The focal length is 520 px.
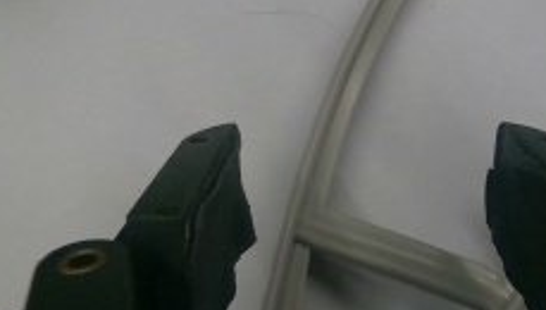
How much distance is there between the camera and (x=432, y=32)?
156 mm

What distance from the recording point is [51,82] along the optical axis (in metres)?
0.16

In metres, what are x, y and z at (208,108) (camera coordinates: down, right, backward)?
(-0.013, -0.018, -0.150)

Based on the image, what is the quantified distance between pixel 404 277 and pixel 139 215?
0.08 m

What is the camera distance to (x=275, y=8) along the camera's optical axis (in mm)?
162

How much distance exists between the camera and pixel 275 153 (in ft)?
0.47

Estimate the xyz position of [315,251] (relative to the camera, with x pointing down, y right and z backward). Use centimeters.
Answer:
(2.4, 1.1, -13.2)

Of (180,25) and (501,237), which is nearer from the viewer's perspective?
(501,237)

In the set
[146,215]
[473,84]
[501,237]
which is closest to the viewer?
[146,215]

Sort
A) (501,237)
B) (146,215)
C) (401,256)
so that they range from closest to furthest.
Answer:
(146,215) < (501,237) < (401,256)

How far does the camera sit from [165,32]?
161 mm

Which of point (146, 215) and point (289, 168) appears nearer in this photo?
point (146, 215)

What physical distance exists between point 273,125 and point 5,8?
0.09 m

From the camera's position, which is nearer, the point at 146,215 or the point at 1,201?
the point at 146,215

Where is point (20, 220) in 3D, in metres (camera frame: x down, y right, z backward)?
(0.017, -0.065, -0.141)

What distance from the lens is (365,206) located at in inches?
5.37

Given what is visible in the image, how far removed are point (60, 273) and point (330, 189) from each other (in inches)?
3.27

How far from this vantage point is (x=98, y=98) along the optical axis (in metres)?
0.15

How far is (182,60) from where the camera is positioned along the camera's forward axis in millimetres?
156

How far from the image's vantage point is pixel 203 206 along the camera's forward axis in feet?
0.25

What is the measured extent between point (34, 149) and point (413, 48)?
11.2 cm

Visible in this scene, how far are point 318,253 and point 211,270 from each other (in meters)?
0.06

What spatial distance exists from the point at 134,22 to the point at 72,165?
0.05 m
